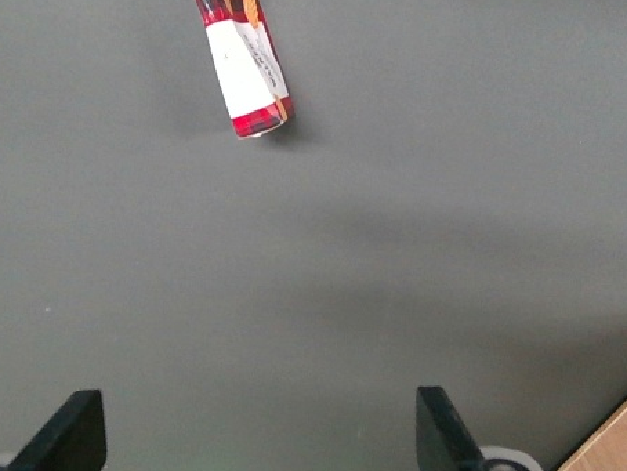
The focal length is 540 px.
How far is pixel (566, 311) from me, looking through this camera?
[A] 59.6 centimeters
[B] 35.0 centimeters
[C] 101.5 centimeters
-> A
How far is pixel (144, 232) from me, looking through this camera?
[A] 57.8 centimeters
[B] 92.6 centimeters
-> A
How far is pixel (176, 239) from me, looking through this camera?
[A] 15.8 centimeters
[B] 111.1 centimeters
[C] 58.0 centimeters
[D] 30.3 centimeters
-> C
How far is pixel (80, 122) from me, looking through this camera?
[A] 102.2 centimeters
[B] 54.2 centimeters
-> B
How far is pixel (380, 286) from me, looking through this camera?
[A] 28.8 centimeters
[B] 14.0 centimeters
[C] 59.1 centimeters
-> C
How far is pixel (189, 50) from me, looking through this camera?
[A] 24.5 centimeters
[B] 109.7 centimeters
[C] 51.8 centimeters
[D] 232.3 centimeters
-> C
